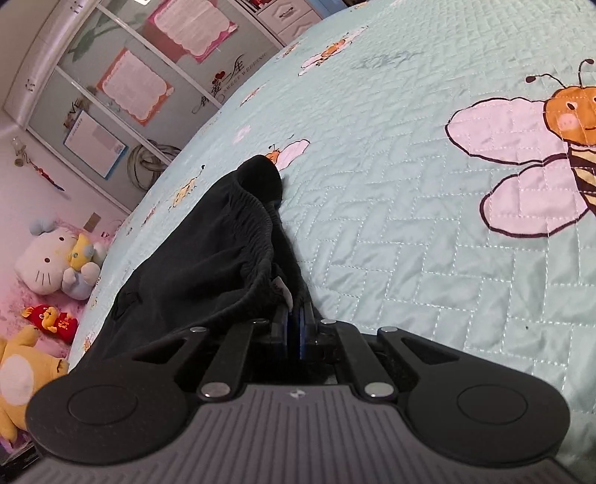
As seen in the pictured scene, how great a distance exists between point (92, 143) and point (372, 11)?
2.446 meters

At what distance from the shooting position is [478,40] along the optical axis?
16.0 centimetres

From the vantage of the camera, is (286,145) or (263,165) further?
(286,145)

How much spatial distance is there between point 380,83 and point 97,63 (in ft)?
8.233

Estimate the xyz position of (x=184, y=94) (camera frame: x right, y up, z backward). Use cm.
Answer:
(-91.7, 118.2, -184.7)

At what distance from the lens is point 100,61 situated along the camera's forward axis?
4.786 ft

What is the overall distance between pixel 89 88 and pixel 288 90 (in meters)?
2.302

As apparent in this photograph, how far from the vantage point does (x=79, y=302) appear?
3.976 feet

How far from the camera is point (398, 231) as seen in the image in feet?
0.415

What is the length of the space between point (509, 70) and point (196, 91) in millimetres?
2254

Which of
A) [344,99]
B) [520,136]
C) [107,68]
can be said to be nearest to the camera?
[520,136]

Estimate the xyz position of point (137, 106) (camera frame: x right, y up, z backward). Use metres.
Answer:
(-1.333, 1.121, -1.807)

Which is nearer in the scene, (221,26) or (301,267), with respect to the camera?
(301,267)

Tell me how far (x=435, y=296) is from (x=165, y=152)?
2.477 meters

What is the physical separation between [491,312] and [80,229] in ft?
7.418

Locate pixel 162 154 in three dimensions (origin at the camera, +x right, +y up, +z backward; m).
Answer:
(-1.182, 0.761, -2.111)

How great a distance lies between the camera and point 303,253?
0.164 m

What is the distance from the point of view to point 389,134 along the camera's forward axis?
0.173m

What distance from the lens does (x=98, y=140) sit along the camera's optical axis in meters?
1.853

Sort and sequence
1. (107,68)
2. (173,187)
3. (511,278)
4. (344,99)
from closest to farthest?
(511,278) → (344,99) → (173,187) → (107,68)

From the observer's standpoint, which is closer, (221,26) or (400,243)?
(400,243)

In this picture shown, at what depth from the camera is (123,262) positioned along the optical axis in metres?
0.696

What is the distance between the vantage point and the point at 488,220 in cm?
9.5
